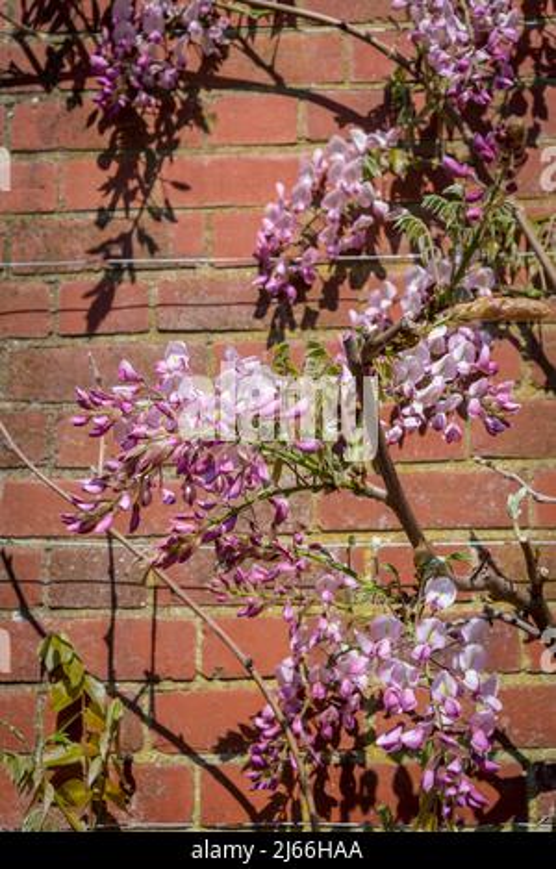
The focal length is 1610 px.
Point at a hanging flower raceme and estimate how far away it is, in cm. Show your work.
Location: (191, 449)
Edge pixels: (65, 516), (338, 377)
Size in the image = sqrt((338 - 65)^2 + (516 - 377)^2) = 306 px
Real size: about 31.0 cm
Depth = focal length * real size / size in the image = 1610 * 31.0 / 306 = 163.1 cm
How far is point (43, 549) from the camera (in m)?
2.040
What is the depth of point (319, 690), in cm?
192.8
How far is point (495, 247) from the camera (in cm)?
207.5
